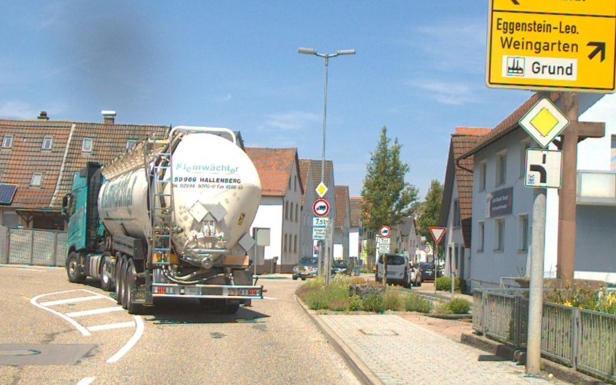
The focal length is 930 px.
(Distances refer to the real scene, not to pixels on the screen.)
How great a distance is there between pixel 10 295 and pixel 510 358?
696 inches

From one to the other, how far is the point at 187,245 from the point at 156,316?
8.70 ft

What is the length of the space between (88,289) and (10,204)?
25572 millimetres

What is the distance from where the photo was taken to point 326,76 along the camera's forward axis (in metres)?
33.4

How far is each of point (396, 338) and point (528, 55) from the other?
592cm

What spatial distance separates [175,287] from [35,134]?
135 ft

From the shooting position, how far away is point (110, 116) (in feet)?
189

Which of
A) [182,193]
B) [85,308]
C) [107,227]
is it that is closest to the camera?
[182,193]

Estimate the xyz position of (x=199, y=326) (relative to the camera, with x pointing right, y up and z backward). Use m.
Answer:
(-2.15, -2.52, -18.21)

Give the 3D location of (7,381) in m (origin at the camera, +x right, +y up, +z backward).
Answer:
(-3.47, -2.09, -10.56)

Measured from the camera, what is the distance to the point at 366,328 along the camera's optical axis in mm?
16887

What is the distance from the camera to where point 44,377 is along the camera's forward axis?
10.9 m

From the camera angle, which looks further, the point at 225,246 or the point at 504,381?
the point at 225,246

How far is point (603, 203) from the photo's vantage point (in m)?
30.7

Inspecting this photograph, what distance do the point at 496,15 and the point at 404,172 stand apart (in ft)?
134

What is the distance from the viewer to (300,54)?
33516 mm

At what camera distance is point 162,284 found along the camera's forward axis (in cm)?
1838

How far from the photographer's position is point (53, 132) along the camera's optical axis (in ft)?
186

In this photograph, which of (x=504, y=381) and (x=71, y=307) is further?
(x=71, y=307)

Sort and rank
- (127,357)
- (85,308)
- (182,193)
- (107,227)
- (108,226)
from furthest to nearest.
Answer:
1. (107,227)
2. (108,226)
3. (85,308)
4. (182,193)
5. (127,357)

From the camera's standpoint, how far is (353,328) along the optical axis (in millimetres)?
16777

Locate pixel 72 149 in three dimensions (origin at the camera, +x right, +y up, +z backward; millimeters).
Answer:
(-14247, 2511, -55980)
